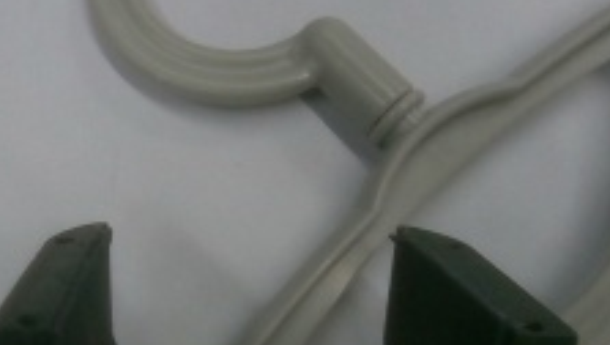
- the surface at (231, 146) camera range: 0.12 m
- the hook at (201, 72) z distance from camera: 0.12 m
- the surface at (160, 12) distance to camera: 0.13 m
